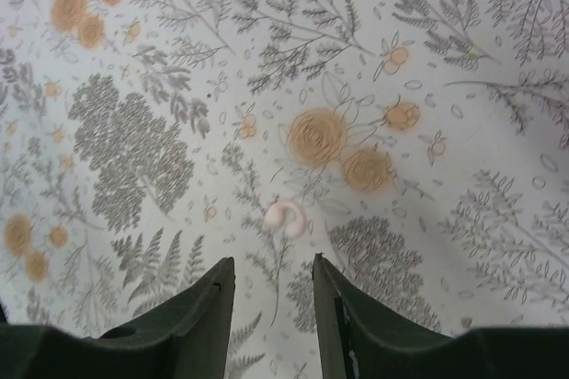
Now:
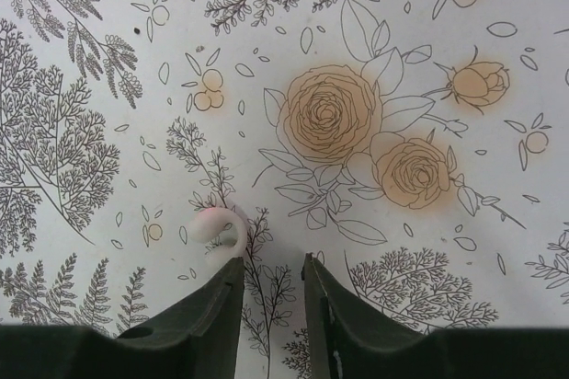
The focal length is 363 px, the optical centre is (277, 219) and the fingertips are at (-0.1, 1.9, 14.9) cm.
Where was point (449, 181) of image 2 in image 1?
[387, 174]
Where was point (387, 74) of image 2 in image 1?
[348, 112]
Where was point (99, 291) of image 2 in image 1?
[175, 251]
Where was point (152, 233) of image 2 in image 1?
[209, 213]
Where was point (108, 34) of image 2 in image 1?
[193, 98]
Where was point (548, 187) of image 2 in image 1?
[447, 175]
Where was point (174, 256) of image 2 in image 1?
[221, 227]
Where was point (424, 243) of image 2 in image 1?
[373, 212]
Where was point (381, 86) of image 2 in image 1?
[346, 120]
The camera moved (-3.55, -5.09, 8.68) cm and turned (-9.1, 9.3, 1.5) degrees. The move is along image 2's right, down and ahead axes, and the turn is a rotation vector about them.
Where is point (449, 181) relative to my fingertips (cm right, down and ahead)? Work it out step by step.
Match in image 1: (387, 174)
Lens distortion: small
Without the rotation = (387, 174) rotated by (9.1, -9.3, -1.5) degrees = (326, 114)
Parallax in x = 326 - 449 = -123 px
Pixels from centre = 326 - 277 = 49 px
Depth = (focal length * move right - pixels from centre * move ahead) / parallax = (363 * (-3.55) - 49 * 8.68) / (-123) = (-1288.65 - 425.32) / (-123) = -1713.97 / (-123) = 13.9 cm
Right of the camera = (x - centre x) * depth / focal length = (449 - 277) * 13.9 / 363 = 6.6 cm
Down from the camera = (y - centre y) * depth / focal length = (181 - 219) * 13.9 / 363 = -1.5 cm
Offset = (right, down, depth) - fingertips = (6.6, -1.5, 13.9) - (-0.1, 1.9, 14.9) = (6.7, -3.4, -1.0) cm
Between the fingers? no
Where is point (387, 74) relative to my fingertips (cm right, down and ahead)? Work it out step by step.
Match in image 1: (348, 112)
Lens distortion: small
Without the rotation = (348, 112) rotated by (9.1, -9.3, -1.5) degrees = (287, 47)
Parallax in x = 287 - 387 = -100 px
Pixels from centre = 287 - 277 = 10 px
Depth = (focal length * move right - pixels from centre * move ahead) / parallax = (363 * (-3.55) - 10 * 8.68) / (-100) = (-1288.65 - 86.8) / (-100) = -1375.45 / (-100) = 13.8 cm
Right of the camera = (x - centre x) * depth / focal length = (387 - 277) * 13.8 / 363 = 4.2 cm
Down from the camera = (y - centre y) * depth / focal length = (74 - 219) * 13.8 / 363 = -5.5 cm
Offset = (right, down, depth) - fingertips = (4.2, -5.5, 13.8) - (-0.1, 1.9, 14.9) = (4.3, -7.4, -1.1) cm
Between the fingers? no
